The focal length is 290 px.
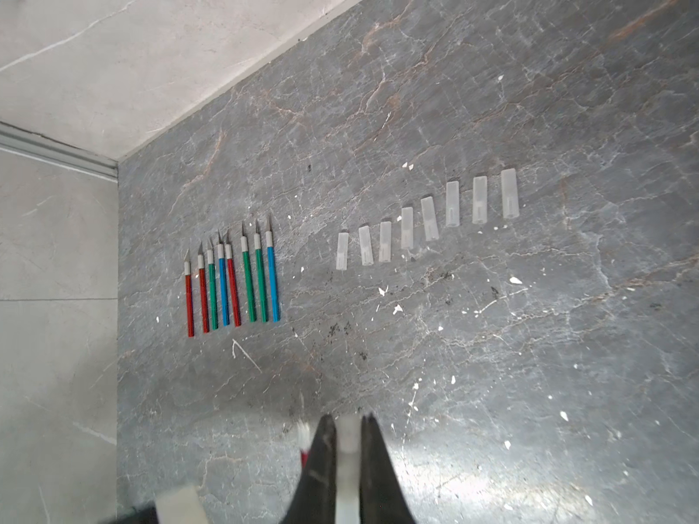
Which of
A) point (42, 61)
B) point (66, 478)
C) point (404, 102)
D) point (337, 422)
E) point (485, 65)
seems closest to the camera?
point (337, 422)

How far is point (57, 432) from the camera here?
55.7 centimetres

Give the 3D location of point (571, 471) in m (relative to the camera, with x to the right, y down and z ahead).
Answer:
(0.174, 0.153, 0.229)

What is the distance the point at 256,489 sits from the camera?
15.00 inches

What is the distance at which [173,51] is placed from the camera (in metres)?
0.420

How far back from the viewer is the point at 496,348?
260 millimetres

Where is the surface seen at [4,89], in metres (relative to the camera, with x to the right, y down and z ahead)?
(-0.543, -0.254, 0.463)

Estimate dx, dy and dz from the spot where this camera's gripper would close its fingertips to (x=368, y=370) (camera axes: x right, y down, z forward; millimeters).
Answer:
(20, 58, 222)

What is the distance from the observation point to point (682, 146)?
211mm

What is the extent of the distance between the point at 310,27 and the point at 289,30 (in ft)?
0.112

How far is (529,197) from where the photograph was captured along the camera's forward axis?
0.839 feet

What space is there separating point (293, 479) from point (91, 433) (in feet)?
1.716

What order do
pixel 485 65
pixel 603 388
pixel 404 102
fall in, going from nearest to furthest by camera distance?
pixel 603 388 < pixel 485 65 < pixel 404 102

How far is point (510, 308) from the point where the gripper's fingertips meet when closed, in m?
0.214

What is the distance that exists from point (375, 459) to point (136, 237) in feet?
2.184

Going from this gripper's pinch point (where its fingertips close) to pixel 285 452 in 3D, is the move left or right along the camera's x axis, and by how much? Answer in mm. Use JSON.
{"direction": "left", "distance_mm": 79}

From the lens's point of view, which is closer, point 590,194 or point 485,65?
point 590,194

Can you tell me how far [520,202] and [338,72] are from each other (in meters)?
0.261

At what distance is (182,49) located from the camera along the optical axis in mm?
417

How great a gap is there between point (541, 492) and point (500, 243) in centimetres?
19.3

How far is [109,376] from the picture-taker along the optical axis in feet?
2.083

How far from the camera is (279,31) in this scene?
406mm

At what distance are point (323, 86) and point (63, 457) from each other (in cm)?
77.6

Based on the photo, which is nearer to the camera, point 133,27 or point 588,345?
point 588,345

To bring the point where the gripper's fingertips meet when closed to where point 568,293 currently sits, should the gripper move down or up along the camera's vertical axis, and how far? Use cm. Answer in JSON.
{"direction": "up", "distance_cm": 2.7}

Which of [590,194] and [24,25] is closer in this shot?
[590,194]

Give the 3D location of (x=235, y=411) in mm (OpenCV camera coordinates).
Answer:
(-159, 194, 410)
